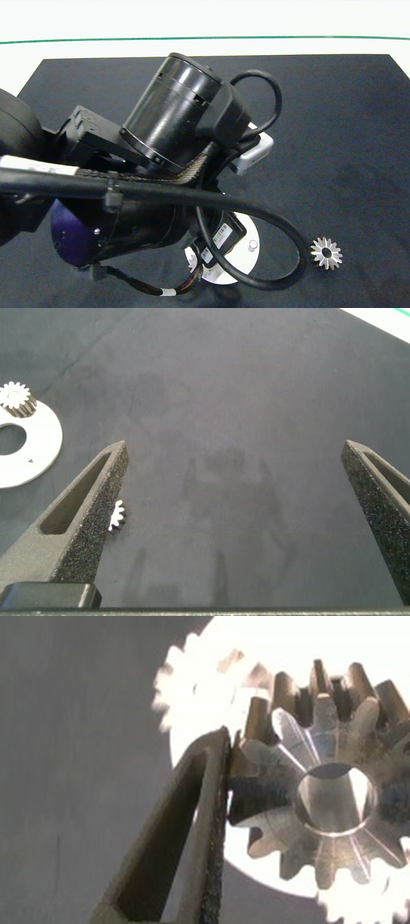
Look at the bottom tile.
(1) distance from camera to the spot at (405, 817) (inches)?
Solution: 4 inches
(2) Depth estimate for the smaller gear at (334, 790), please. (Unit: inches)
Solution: 4 inches
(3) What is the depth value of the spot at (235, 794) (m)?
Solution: 0.11 metres
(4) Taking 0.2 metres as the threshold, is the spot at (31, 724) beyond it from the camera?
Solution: yes
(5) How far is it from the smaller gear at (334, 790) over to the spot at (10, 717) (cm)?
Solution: 18 centimetres
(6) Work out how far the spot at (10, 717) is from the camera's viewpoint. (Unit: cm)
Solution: 25 centimetres
